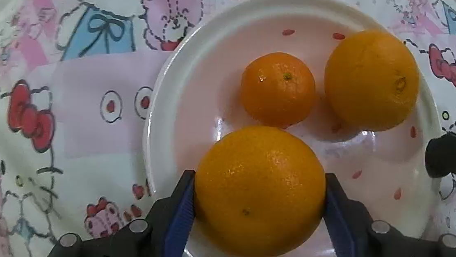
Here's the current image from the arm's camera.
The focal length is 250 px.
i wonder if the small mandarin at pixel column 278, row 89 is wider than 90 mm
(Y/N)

N

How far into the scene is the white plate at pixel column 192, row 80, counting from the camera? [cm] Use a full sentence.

In this image, the depth of the white plate at pixel column 192, row 80 is roughly 13.9 cm.

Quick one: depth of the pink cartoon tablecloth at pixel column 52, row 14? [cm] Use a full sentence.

The pink cartoon tablecloth at pixel column 52, row 14 has a depth from the camera of 12.3 cm.

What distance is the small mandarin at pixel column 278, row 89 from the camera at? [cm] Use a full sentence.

The small mandarin at pixel column 278, row 89 lies at roughly 13.0 cm from the camera.

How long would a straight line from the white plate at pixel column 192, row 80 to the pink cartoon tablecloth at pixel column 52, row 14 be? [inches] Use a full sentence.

The distance separating the white plate at pixel column 192, row 80 and the pink cartoon tablecloth at pixel column 52, row 14 is roughly 4.7 in.

